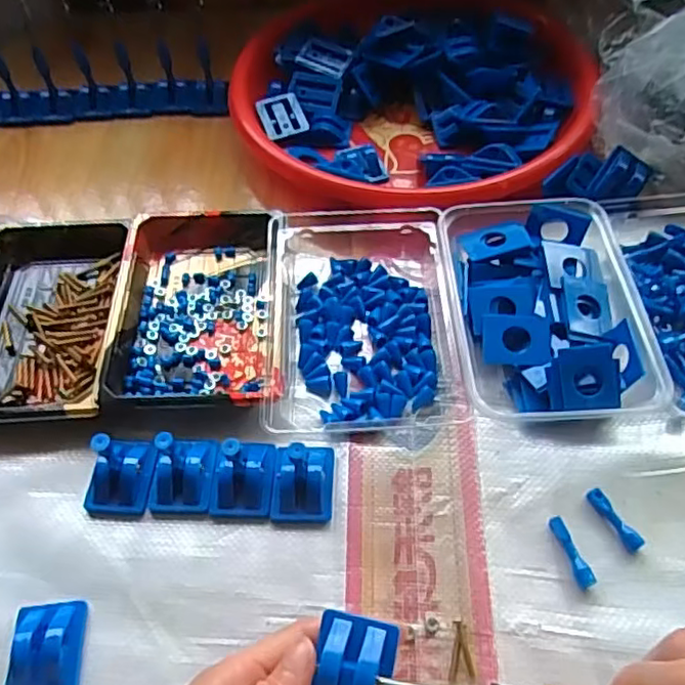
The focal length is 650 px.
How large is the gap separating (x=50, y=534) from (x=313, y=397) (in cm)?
16.7

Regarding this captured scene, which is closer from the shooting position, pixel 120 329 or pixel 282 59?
pixel 120 329

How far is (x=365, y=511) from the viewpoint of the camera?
36.0 cm

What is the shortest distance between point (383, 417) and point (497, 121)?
27.7 cm

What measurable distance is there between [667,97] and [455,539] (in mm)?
361

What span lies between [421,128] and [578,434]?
0.992 feet

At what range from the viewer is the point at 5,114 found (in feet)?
1.941

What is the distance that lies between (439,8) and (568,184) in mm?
285

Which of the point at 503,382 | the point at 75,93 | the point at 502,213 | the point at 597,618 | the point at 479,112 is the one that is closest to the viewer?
the point at 597,618

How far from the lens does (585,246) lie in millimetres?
444

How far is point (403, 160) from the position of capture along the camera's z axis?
1.751 feet

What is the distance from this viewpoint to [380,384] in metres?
0.401

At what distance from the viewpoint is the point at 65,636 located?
31.8 cm

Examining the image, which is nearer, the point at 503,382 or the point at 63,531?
the point at 63,531

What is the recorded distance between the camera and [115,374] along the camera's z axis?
1.314 ft

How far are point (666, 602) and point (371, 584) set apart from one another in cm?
15.1

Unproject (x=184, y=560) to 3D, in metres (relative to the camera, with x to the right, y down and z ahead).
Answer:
(-0.085, 0.117, 0.349)

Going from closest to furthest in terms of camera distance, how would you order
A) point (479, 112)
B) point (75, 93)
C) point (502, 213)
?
1. point (502, 213)
2. point (479, 112)
3. point (75, 93)

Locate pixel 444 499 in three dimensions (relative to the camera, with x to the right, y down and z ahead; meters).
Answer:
(0.058, 0.088, 0.363)

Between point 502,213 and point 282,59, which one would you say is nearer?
point 502,213

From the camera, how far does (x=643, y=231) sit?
1.519 ft

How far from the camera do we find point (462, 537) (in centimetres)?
34.8

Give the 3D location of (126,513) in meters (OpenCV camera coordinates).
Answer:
(-0.122, 0.097, 0.368)
